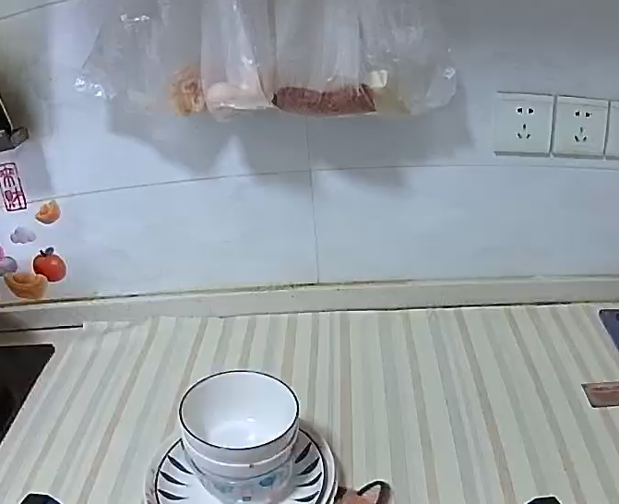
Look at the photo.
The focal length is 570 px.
closest to lens, point <106, 429> or point <449, 197> = Point <106, 429>.
point <244, 40> to point <587, 286> straight line = 68.5 centimeters.
estimated 3D distance, point <256, 5> to point <27, 332> = 69.2 centimeters.
Euclidean distance point <449, 197> to point <106, 429> = 60.7 centimeters.
greater camera distance (point <17, 306>, point <256, 5>) = Point <17, 306>.
